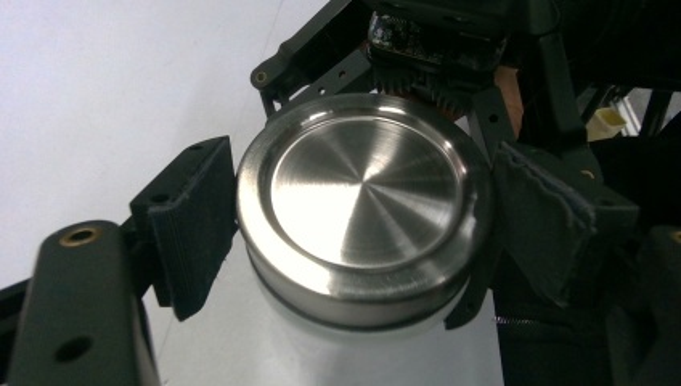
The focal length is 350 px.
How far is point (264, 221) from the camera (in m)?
0.095
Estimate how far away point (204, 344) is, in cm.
20.6
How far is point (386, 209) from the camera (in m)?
0.097
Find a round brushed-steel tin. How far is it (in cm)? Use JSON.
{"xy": [365, 192], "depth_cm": 9.9}
